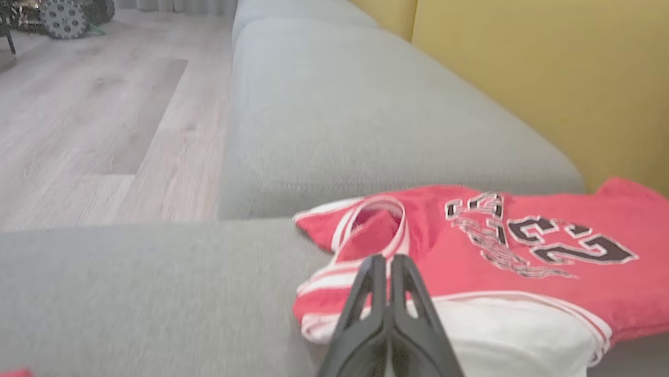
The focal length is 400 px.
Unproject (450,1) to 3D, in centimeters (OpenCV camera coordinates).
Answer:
(34.0, -54.5, 119.1)

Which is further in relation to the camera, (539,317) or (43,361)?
(43,361)

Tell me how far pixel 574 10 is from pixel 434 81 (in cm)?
29.0

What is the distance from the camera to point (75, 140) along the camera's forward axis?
4.220 feet

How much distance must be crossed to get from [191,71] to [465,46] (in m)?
1.353

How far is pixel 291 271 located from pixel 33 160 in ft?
3.838

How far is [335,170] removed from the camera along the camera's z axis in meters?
0.524

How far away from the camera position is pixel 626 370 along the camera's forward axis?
220 mm

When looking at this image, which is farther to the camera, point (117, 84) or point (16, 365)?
point (117, 84)

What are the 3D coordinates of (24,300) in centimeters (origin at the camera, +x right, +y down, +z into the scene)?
(-19.8, 7.2, 27.0)

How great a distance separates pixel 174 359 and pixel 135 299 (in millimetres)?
63

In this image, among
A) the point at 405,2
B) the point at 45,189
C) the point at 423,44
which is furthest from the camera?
the point at 405,2

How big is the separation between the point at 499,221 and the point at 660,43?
1.566ft

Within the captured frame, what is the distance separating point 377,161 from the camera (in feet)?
1.787

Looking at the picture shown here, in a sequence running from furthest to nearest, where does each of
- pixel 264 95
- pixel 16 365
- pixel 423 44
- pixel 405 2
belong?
pixel 405 2, pixel 423 44, pixel 264 95, pixel 16 365

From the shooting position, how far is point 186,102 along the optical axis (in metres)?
1.642

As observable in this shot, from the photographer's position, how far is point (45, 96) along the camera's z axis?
5.190ft

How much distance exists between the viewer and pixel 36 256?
1.042ft

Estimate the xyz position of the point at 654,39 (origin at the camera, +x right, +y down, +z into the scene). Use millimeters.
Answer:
(468, -222, 549)

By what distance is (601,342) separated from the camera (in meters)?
0.157

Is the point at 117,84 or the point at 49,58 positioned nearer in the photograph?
the point at 117,84

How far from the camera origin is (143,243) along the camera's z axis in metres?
0.332

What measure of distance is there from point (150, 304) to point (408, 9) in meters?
1.496
